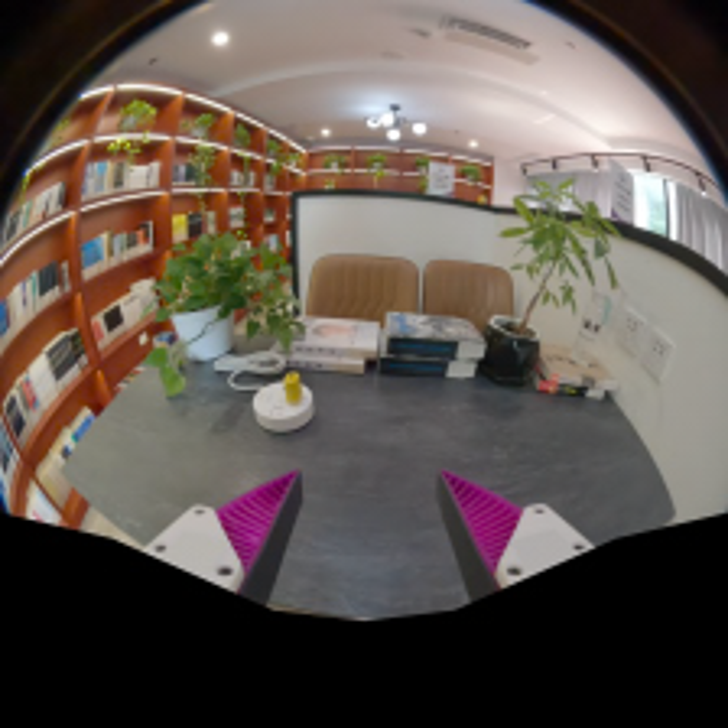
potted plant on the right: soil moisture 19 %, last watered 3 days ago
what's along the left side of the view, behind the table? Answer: wooden bookshelves
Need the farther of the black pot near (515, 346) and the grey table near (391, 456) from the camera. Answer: The black pot
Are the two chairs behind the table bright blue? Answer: No, the chairs are brown.
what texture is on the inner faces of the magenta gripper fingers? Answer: parallel ridges
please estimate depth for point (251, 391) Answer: 51.6 centimeters
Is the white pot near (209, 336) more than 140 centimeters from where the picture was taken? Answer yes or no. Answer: No
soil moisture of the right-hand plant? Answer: 19 %
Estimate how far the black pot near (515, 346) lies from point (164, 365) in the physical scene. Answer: 71.4 centimeters
